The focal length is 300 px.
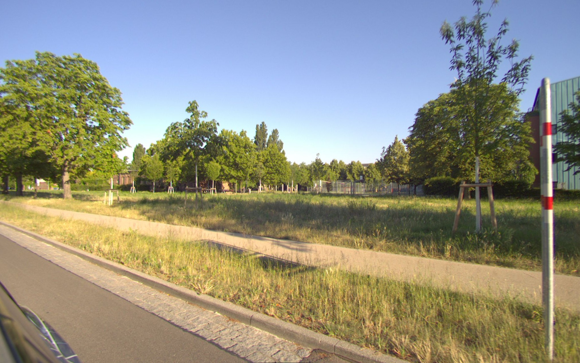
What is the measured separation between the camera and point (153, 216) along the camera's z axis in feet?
44.9

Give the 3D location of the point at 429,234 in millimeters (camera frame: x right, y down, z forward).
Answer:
(3786, 1387, 7912)

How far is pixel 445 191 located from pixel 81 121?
37531 millimetres

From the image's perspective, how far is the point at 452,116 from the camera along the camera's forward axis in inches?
983

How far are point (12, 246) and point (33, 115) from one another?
68.1 ft

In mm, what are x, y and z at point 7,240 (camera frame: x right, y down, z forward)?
(-8231, 1723, 8926)

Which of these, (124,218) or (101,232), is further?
(124,218)

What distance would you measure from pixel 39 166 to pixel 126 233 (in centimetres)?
3027

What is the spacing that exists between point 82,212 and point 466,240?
19266 millimetres

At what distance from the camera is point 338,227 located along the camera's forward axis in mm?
10361

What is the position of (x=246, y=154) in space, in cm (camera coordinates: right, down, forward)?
(-704, -455, 5361)

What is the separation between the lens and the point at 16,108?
2315 cm

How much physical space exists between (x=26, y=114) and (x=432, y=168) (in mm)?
36049

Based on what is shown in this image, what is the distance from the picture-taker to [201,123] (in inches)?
554

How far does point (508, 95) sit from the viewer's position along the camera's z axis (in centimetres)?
713

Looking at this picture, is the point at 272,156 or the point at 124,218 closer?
the point at 124,218

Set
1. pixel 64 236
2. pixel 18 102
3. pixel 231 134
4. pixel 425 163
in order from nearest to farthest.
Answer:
1. pixel 64 236
2. pixel 18 102
3. pixel 425 163
4. pixel 231 134

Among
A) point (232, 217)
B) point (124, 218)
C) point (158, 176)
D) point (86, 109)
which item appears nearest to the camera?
point (232, 217)

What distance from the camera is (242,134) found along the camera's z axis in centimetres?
5108

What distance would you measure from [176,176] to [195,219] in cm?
4759

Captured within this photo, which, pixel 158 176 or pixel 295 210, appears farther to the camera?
pixel 158 176

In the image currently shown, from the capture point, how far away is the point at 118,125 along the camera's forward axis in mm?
28510

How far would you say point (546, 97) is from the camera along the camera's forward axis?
260cm
